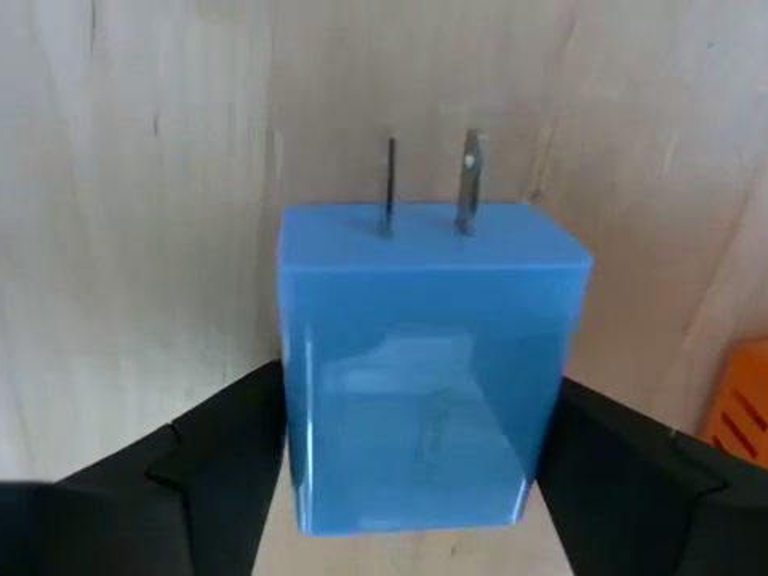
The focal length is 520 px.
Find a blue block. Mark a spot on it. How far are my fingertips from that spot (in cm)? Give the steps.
Where the fingertips would meet: at (401, 384), depth: about 11.0 cm
Blue block: at (432, 312), depth: about 7.7 cm
Forward = object depth - fingertip depth = 7.7 - 11.0 = -3.3 cm
Right of the fingertips: about 0.2 cm
Down from the fingertips: about -1.6 cm
Total distance = sqrt(forward^2 + right^2 + down^2) = sqrt((-3.3)^2 + 0.2^2 + (-1.6)^2) = 3.7 cm
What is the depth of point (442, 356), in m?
0.081
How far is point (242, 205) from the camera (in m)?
0.089
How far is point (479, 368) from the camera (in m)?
0.082
